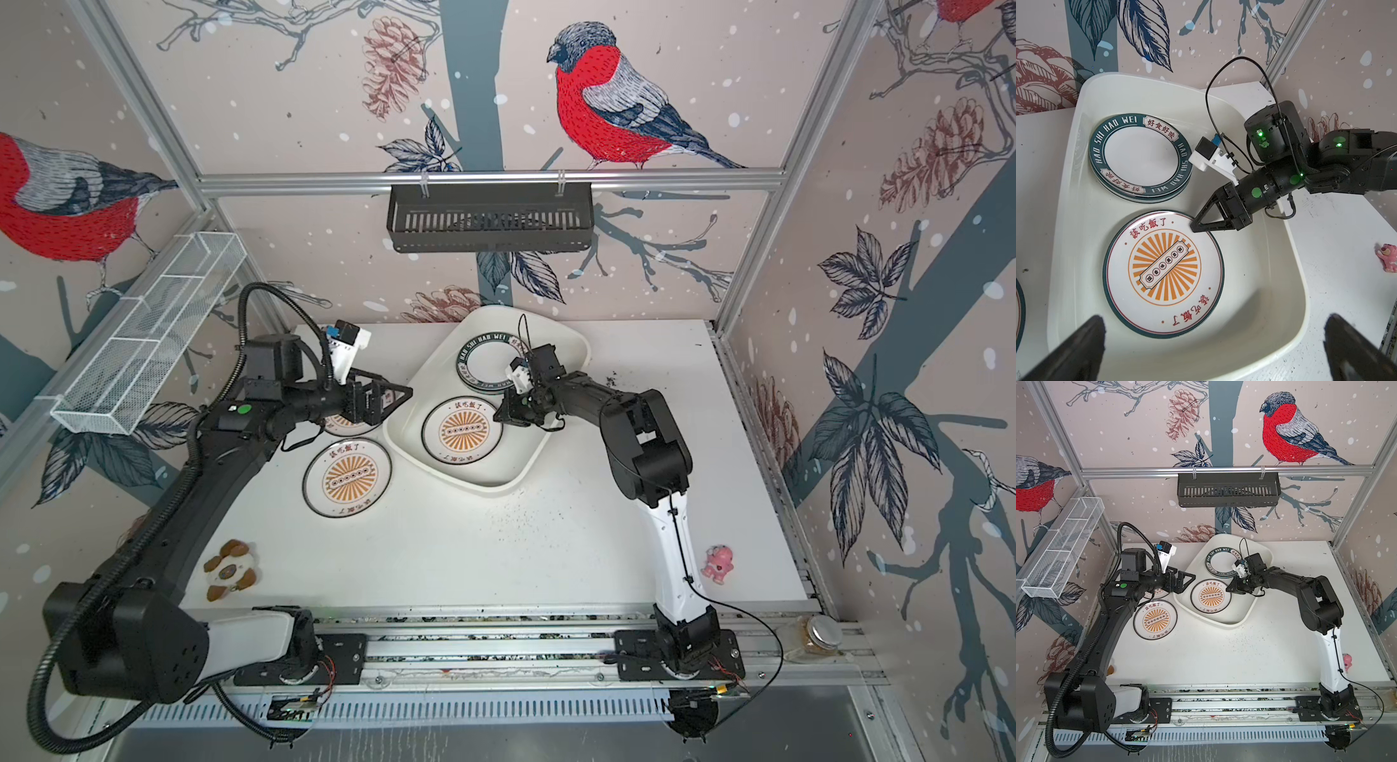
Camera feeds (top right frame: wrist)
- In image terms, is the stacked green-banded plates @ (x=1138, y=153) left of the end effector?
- Yes.
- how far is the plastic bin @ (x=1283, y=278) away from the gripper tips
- About 30.5cm.
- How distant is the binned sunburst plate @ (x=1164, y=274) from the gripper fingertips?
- About 27.1cm.
